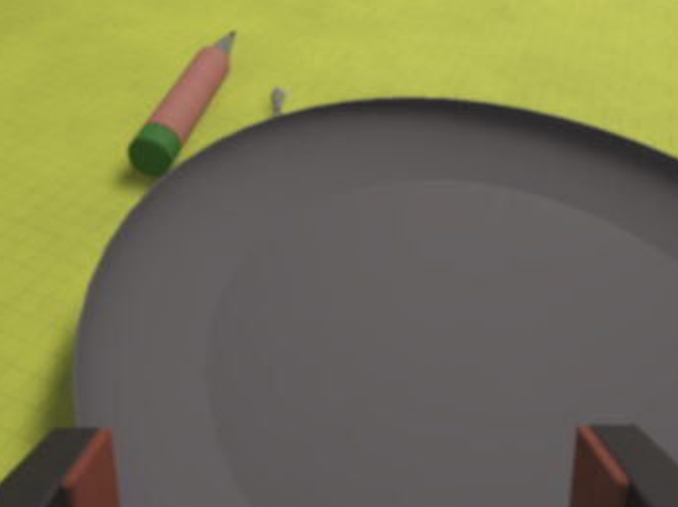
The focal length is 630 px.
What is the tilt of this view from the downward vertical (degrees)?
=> 49
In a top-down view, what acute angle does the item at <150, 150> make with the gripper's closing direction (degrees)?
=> 82
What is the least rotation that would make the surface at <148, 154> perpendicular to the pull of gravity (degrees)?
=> 89
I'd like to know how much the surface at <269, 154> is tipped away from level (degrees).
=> 37
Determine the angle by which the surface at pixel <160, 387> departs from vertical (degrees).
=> 65
